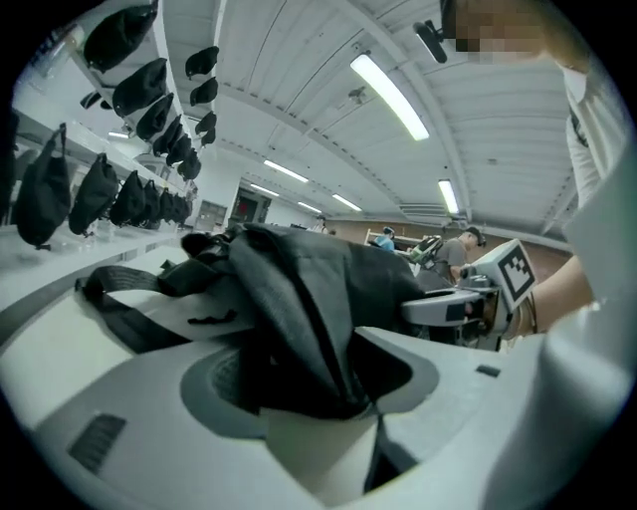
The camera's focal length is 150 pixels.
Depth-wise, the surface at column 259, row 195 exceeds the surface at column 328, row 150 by 2.3 m.
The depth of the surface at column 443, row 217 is 3.2 m.
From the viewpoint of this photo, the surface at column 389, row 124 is 1.6 m away.
